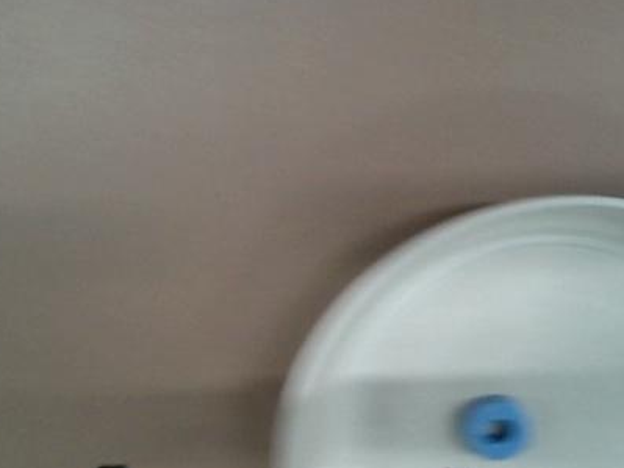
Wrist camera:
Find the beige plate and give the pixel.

(609, 298)

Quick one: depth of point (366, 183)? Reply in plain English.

21.8 cm from the camera.

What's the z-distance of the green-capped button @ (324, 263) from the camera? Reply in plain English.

I can't see the green-capped button here.

